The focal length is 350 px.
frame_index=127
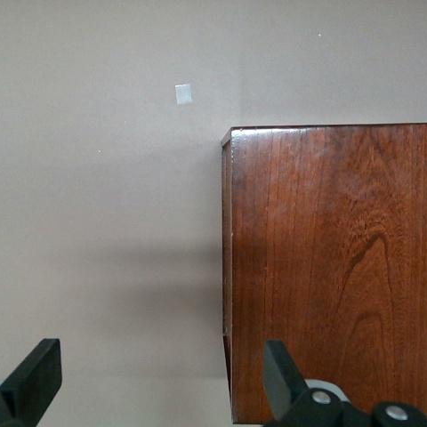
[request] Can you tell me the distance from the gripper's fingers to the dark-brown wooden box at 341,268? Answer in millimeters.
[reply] about 274 millimetres
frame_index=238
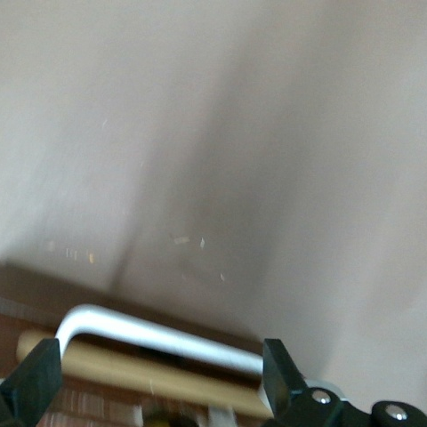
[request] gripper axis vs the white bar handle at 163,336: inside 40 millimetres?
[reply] yes
